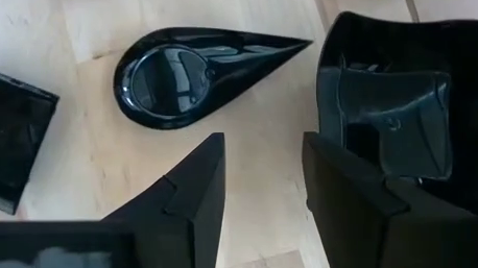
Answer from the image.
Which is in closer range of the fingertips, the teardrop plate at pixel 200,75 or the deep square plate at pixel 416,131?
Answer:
The teardrop plate.
